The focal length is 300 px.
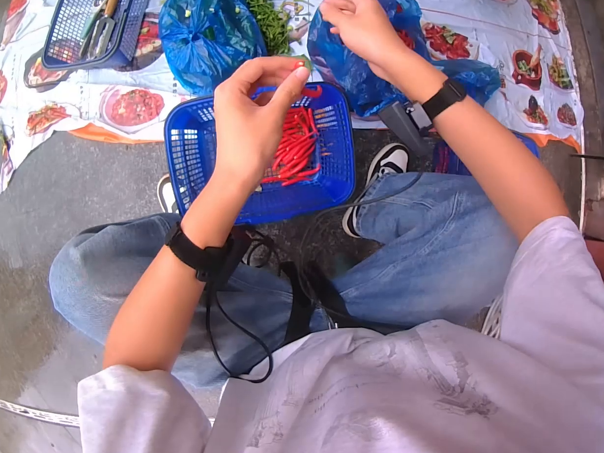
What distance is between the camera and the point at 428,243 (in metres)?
0.45

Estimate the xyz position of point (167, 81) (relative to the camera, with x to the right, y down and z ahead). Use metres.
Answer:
(-0.347, -0.361, 0.647)

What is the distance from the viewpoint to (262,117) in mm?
266

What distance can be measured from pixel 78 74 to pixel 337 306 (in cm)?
87.6

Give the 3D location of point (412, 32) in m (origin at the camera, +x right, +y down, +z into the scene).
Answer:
(0.244, -0.436, 0.545)

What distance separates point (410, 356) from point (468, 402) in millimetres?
93

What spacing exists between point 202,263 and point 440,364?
249mm

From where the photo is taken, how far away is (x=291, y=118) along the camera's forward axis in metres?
0.65

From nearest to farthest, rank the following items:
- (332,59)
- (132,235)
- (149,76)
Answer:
1. (132,235)
2. (332,59)
3. (149,76)

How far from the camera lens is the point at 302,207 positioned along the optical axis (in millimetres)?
573

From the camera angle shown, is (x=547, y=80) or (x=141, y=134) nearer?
(x=141, y=134)

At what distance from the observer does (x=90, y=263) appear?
270 mm

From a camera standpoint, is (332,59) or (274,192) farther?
(274,192)

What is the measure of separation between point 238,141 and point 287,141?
1.322 feet

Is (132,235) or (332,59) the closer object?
(132,235)

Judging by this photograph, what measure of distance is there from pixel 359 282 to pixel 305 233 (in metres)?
0.33

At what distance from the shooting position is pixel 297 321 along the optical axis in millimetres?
446

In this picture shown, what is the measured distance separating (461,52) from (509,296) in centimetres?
86.4

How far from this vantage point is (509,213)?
0.908 ft

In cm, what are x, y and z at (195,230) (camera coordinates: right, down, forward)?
(-9.9, 0.4, 26.9)

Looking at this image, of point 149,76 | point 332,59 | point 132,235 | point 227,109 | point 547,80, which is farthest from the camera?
point 547,80

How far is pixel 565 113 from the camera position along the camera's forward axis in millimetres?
886

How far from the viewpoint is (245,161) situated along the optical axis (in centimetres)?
26.7
